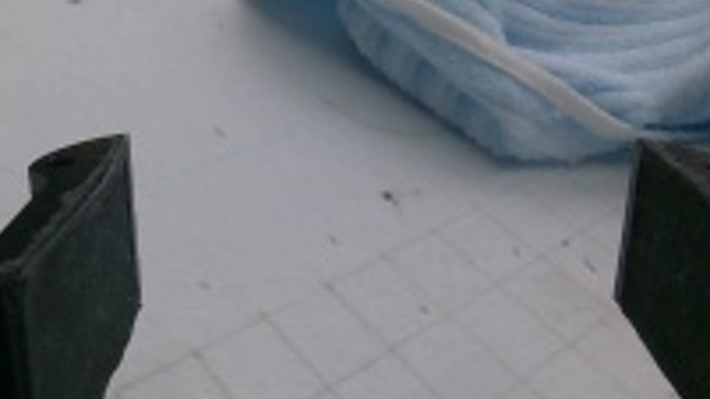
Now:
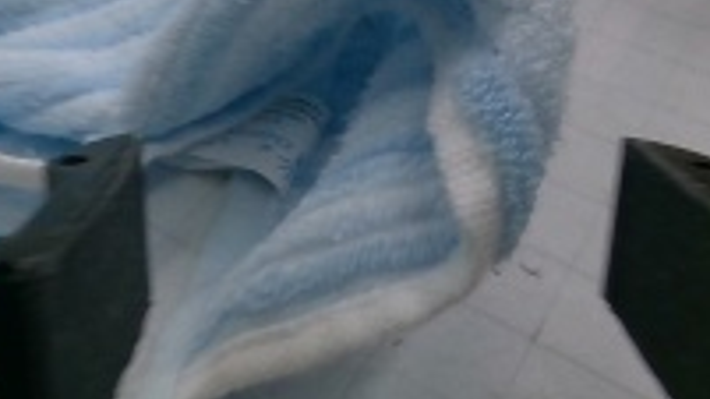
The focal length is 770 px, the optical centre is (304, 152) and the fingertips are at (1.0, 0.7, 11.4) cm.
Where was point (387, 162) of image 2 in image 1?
out of view
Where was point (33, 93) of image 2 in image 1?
[592, 83]
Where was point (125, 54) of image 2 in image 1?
[639, 78]
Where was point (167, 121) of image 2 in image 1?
[684, 117]
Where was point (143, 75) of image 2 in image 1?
[685, 84]
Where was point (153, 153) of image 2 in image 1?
[661, 137]
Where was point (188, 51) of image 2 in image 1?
out of view
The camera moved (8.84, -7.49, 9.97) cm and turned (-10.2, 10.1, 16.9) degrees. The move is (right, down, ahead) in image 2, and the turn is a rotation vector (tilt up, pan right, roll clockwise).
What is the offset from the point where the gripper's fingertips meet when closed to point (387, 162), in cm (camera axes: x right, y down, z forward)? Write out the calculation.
Match in image 1: out of view, so can't triangulate
Depth by eye ≈ 11.4 cm
Right of the camera = (x - centre x) · depth / focal length = (387 - 304) · 11.4 / 770 = 1.2 cm
Down from the camera = (y - centre y) · depth / focal length = (162 - 152) · 11.4 / 770 = 0.1 cm
Offset = (right, down, depth) - fingertips = (1.2, 0.1, 11.4) - (1.0, 0.7, 11.4) = (0.2, -0.6, 0.0) cm
Between the fingers? yes
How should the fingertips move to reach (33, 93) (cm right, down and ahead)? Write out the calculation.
Match in image 1: (592, 83)
Lens distortion: small
Without the rotation = (592, 83) rotated by (10.2, -10.1, -16.9) degrees = (404, -113)
Disparity in x = 404 - 33 = 371 px
Pixels from centre = 404 - 304 = 100 px
Depth = (focal length · move right - pixels from centre · move ahead) / disparity = (770 · 8.84 - 100 · 9.97) / 371 = (6806.8 - 997) / 371 = 5809.8 / 371 = 15.7 cm
Right of the camera = (x - centre x) · depth / focal length = (33 - 304) · 15.7 / 770 = -5.5 cm
Down from the camera = (y - centre y) · depth / focal length = (93 - 152) · 15.7 / 770 = -1.2 cm
Offset = (right, down, depth) - fingertips = (-5.5, -1.2, 15.7) - (1.0, 0.7, 11.4) = (-6.5, -1.9, 4.3) cm
Between the fingers? no
